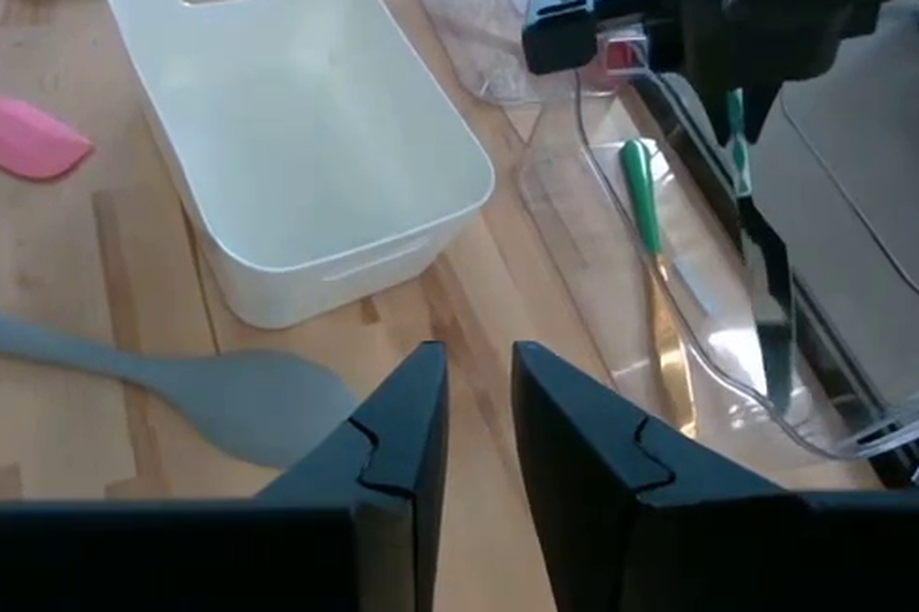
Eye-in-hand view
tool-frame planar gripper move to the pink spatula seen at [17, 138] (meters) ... left: 0.234 and up: 0.006
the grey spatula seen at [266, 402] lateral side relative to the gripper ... left
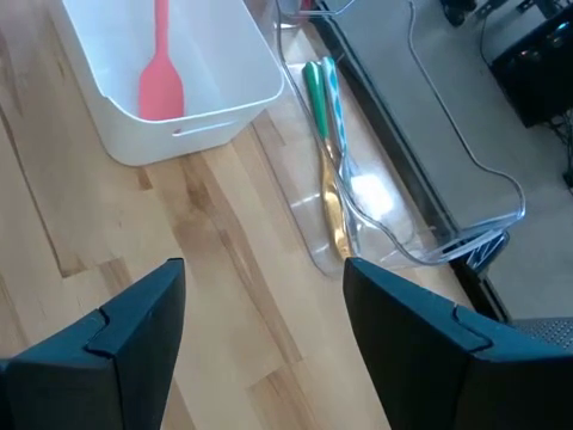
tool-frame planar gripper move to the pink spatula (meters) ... left: 0.076 and up: 0.036
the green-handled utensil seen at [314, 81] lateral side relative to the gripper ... right
